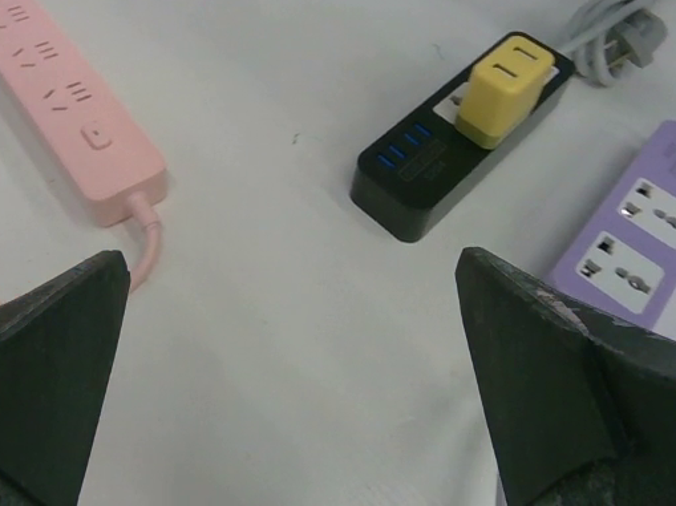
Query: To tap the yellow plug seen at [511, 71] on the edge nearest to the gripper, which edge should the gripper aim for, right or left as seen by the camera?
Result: left
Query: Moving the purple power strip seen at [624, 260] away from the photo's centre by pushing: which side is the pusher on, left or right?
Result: left
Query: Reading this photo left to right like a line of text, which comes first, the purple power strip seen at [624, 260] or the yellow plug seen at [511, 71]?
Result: the yellow plug
